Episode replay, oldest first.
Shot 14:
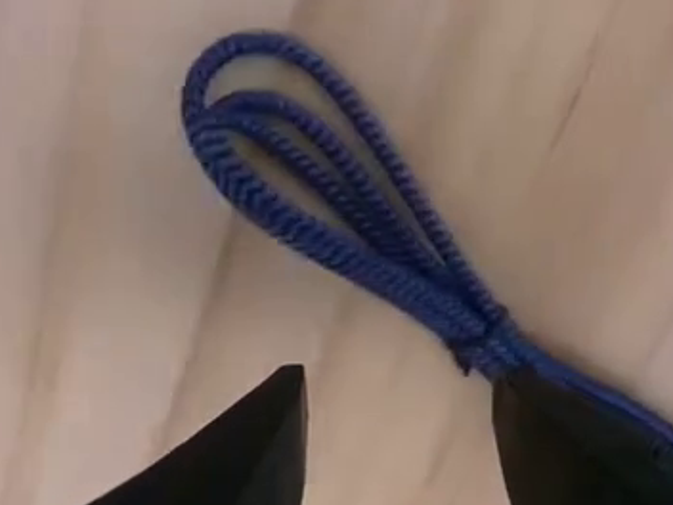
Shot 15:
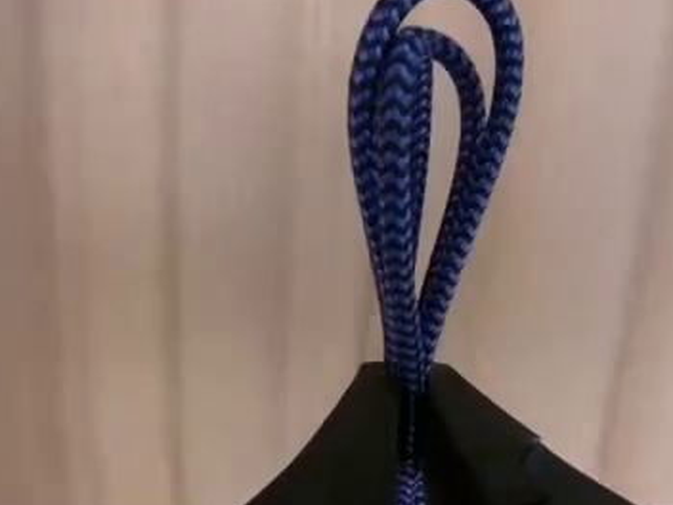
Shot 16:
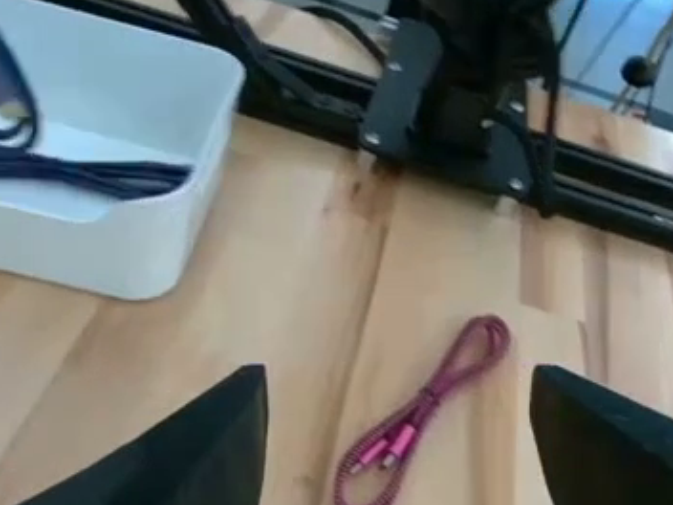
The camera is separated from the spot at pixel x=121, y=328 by 12.7in.
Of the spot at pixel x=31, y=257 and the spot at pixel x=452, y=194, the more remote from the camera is the spot at pixel x=452, y=194.
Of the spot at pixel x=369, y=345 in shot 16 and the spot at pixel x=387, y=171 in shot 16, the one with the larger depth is the spot at pixel x=387, y=171 in shot 16.
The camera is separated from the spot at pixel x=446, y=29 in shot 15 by 5.0in.
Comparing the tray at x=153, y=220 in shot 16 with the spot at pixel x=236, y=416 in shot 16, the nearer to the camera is the spot at pixel x=236, y=416 in shot 16.
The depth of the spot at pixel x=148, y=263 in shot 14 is 4.9in.
